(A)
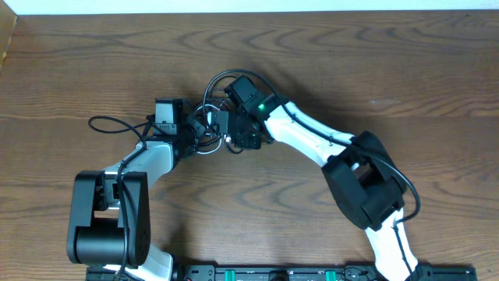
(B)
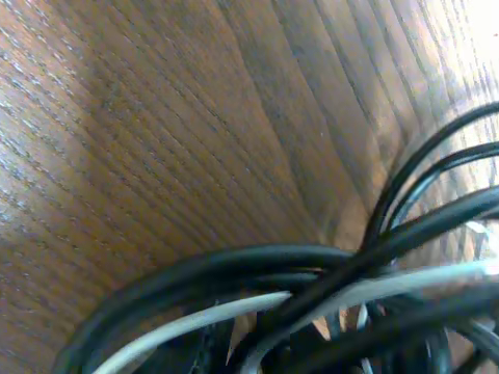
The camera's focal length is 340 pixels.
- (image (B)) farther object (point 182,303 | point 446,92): Point 446,92
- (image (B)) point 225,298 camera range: 10 centimeters
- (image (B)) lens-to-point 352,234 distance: 12 centimeters
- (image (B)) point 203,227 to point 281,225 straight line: 3 centimeters
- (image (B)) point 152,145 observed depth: 8 centimeters
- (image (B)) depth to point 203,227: 9 centimeters
